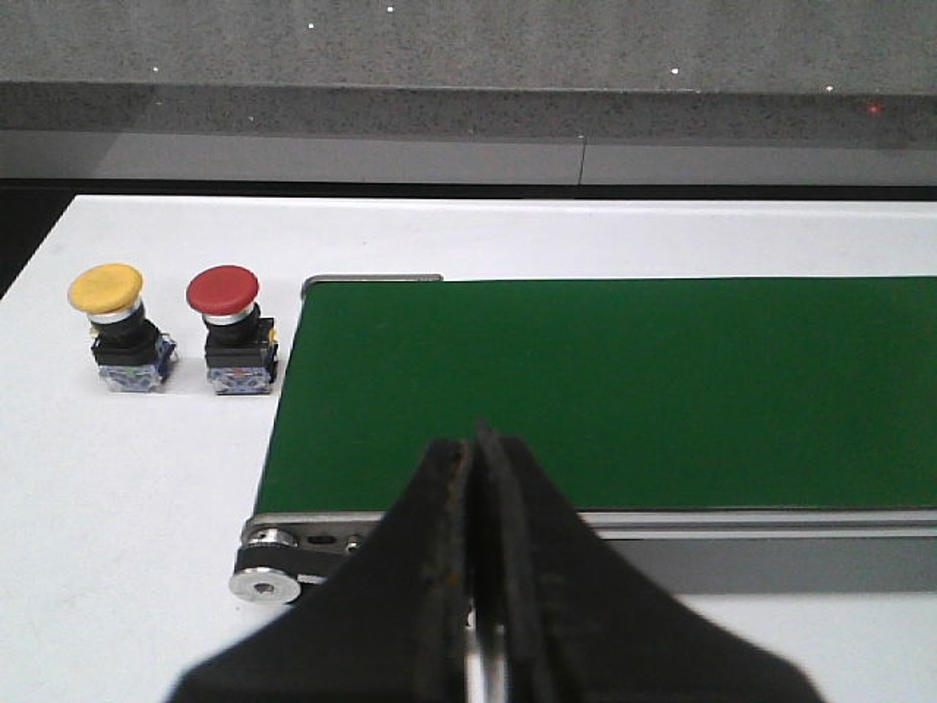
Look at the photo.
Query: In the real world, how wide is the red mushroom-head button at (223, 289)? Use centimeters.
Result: 3.8
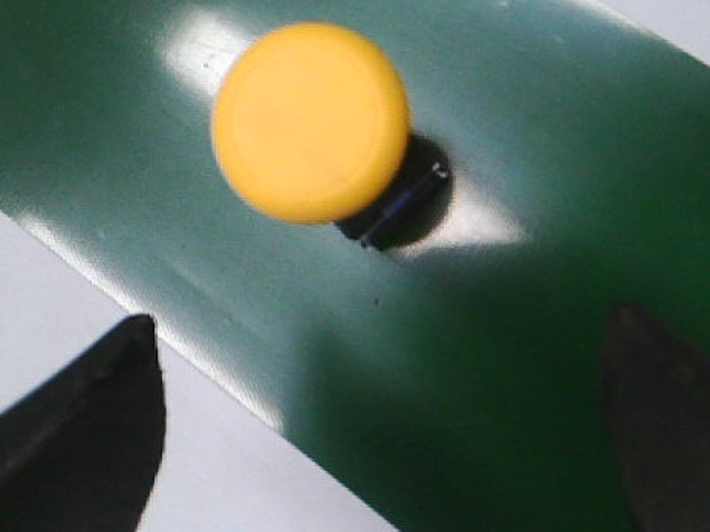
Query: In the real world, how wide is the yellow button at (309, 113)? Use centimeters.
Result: 3.7
